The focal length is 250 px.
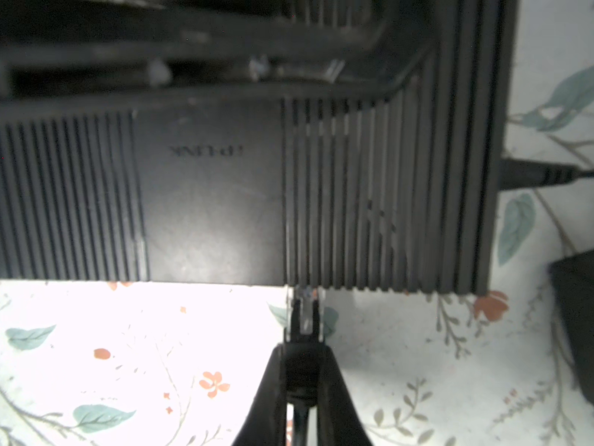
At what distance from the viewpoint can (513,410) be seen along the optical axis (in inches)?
3.67

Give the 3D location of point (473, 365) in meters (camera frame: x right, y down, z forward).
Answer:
(0.066, 0.050, 0.092)

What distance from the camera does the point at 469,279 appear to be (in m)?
0.059

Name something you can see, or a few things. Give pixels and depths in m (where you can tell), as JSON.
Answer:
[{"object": "plug", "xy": [304, 320], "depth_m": 0.088}, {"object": "flat black ribbed switch", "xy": [211, 193]}, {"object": "power lead", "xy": [534, 175]}]

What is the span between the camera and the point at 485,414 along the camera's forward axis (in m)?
0.095

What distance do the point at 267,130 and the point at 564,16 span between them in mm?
94

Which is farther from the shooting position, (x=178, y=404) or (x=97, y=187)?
(x=178, y=404)

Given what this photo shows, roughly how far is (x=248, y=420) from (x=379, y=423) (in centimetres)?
6.6

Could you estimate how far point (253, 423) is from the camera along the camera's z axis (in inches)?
2.46

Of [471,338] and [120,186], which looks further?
[471,338]

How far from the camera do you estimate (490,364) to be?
91mm

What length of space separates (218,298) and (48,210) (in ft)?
0.185

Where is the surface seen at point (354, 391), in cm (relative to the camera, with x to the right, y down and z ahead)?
(2.3, 6.2, 10.0)

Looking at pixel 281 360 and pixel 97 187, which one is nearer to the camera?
pixel 97 187

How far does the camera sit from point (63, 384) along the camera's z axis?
116 mm

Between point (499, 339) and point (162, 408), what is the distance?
0.139 metres

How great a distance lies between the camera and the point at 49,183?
6.2 cm

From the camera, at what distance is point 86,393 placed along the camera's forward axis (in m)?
0.115
